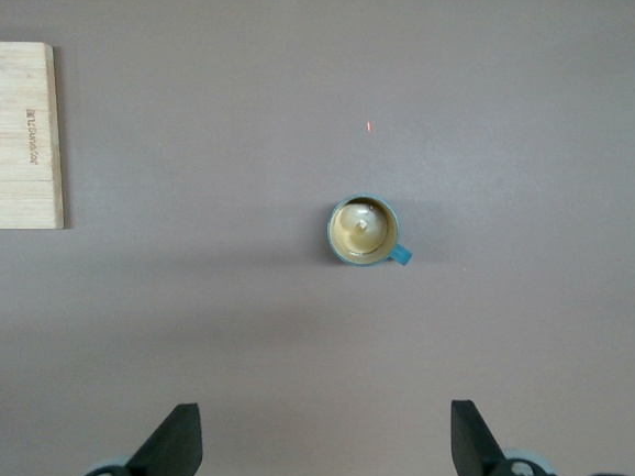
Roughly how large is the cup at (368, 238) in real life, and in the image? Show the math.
True size ≈ 9.2 cm
Opposite edges: (366, 193), (370, 265)
Apparent size = √((370 - 366)² + (265 - 193)²) = 72 px
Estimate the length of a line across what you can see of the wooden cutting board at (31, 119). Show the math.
True size ≈ 23.2 cm
Opposite edges: (31, 43), (31, 228)
Apparent size = 228 - 43 = 185 px
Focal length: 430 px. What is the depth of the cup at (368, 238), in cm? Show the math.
Depth = focal length × true size / apparent size = 430 × 9.2 / 72 = 54.9 cm
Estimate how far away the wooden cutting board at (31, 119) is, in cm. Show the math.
Depth = focal length × true size / apparent size = 430 × 23.2 / 185 = 53.9 cm
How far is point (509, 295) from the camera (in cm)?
58.0
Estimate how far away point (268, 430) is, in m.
0.603
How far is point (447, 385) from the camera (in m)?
0.594
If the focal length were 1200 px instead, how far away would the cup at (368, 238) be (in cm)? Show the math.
Depth = focal length × true size / apparent size = 1200 × 9.2 / 72 = 153.3 cm
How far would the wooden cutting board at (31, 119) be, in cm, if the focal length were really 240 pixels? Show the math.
Depth = focal length × true size / apparent size = 240 × 23.2 / 185 = 30.1 cm
